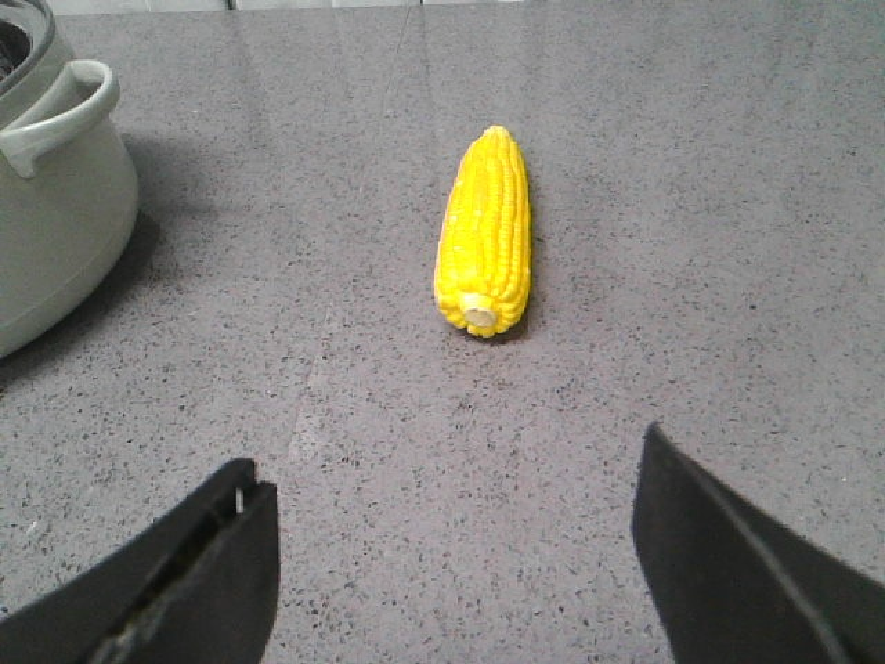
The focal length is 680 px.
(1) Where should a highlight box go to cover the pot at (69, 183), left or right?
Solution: left
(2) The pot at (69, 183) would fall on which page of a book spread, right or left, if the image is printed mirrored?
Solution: right
